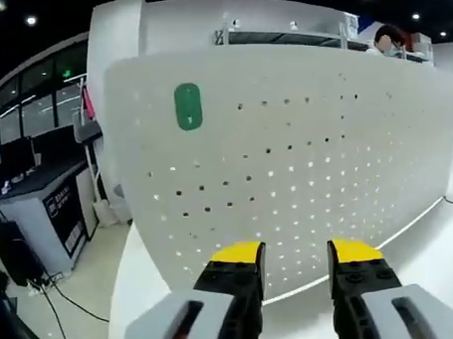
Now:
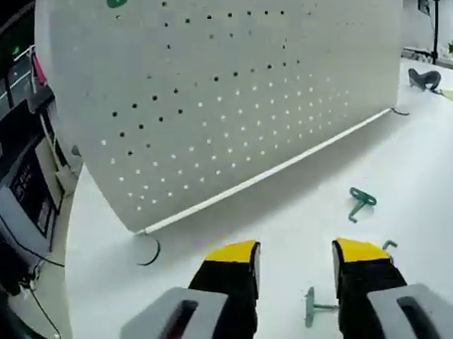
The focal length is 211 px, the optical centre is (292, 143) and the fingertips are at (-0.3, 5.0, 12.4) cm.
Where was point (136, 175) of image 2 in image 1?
[196, 253]
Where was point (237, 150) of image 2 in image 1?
[287, 243]
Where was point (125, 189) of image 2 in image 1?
[182, 263]
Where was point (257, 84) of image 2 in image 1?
[313, 178]
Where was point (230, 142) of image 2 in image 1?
[281, 236]
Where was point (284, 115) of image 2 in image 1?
[338, 208]
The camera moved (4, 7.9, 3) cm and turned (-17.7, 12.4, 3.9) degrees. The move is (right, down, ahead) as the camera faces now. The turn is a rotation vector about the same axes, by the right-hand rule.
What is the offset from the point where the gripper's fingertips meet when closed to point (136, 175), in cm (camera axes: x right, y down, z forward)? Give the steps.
Match in image 1: (196, 253)
Lens distortion: too large to triangulate
Depth: about 20.5 cm
Right of the camera: about -19.1 cm
Down from the camera: about 4.0 cm
Offset = (right, down, depth) - fingertips = (-19.1, 4.0, 20.5) - (-0.3, 5.0, 12.4) = (-18.8, -1.0, 8.1) cm
Would the fingertips close on that exact spot? no
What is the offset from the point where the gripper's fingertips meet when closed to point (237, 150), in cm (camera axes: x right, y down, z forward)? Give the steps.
Match in image 1: (287, 243)
Lens distortion: too large to triangulate
Depth: about 29.4 cm
Right of the camera: about -7.8 cm
Down from the camera: about 1.1 cm
Offset = (right, down, depth) - fingertips = (-7.8, 1.1, 29.4) - (-0.3, 5.0, 12.4) = (-7.5, -3.9, 17.0) cm
Would the fingertips close on that exact spot? no
